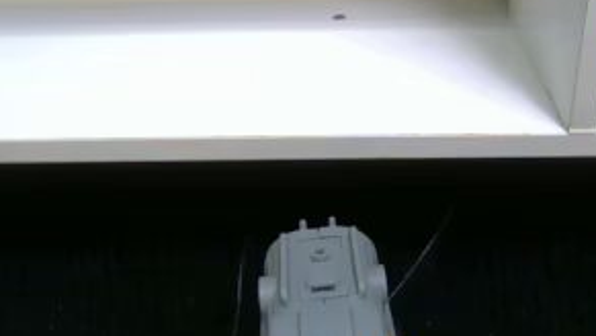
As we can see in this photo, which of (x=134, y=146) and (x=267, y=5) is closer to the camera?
(x=134, y=146)

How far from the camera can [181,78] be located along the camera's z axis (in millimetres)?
364

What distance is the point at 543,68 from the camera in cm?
32.7

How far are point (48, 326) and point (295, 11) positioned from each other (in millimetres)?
244

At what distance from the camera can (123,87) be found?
359 mm

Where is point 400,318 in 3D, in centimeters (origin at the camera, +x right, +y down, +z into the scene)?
(5.2, 7.5, 32.4)

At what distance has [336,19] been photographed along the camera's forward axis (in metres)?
0.427

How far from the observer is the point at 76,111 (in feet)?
1.107

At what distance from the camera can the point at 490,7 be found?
0.429 metres

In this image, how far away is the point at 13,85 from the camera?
0.372m

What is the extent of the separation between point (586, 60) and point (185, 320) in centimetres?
22.6

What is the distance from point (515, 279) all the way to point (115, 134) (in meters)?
0.212

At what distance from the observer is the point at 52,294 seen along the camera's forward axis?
368mm

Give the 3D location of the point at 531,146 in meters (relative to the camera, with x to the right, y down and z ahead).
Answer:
(0.104, -0.010, 0.287)

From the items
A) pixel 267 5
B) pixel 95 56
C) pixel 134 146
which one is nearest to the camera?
pixel 134 146

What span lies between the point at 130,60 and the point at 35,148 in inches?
3.63

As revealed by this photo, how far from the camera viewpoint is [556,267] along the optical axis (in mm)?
345

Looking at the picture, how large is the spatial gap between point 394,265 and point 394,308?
35 mm

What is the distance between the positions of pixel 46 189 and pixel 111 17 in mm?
123

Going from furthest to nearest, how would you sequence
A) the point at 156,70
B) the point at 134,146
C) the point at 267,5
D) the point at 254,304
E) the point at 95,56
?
the point at 267,5, the point at 95,56, the point at 156,70, the point at 254,304, the point at 134,146

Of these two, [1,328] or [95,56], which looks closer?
[1,328]

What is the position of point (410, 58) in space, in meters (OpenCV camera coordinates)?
(0.063, -0.060, 0.366)

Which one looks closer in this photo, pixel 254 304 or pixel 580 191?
pixel 254 304
